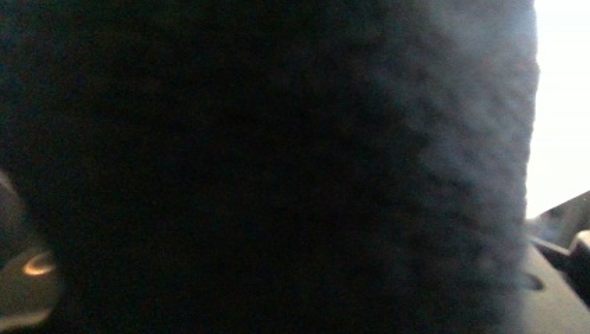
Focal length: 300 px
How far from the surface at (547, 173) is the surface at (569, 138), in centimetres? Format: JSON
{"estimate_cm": 3.4}

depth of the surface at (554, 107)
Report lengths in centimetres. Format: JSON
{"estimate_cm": 25.6}

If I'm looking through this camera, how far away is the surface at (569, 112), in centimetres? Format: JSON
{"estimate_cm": 25.7}

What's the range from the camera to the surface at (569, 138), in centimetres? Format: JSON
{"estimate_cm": 26.5}

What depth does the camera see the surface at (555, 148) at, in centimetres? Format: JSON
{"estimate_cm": 26.8}

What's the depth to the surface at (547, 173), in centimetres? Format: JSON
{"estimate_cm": 27.5}

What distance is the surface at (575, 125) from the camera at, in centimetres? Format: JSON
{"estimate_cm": 26.1}

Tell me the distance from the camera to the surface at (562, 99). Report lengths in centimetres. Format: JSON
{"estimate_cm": 25.4}

